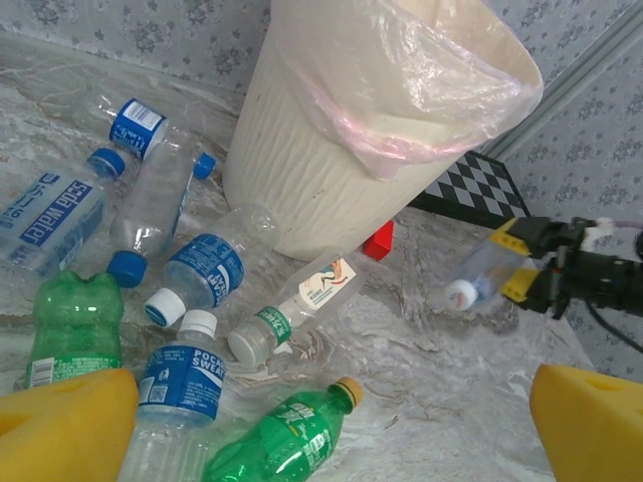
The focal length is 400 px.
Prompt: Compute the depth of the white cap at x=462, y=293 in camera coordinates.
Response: 17.7 in

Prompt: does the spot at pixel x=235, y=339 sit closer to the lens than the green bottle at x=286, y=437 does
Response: No

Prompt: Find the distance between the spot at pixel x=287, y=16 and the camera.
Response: 12.4 in

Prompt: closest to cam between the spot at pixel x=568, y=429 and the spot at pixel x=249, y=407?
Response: The spot at pixel x=568, y=429

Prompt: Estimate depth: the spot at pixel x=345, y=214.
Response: 16.5 in

